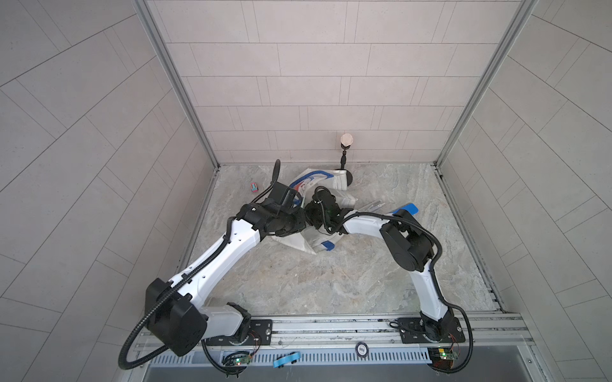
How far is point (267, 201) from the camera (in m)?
0.595
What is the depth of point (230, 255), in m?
0.468
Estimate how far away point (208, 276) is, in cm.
42.8
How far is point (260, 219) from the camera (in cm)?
52.6
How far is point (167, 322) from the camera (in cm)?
38.7
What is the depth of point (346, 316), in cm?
77.7
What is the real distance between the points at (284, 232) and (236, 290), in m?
0.321
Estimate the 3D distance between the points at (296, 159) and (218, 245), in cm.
82.1
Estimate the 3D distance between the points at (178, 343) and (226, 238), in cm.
18.2
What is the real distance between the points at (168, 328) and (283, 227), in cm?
32.0
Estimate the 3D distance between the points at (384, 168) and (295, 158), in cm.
46.9
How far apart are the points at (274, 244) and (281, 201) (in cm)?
40.1
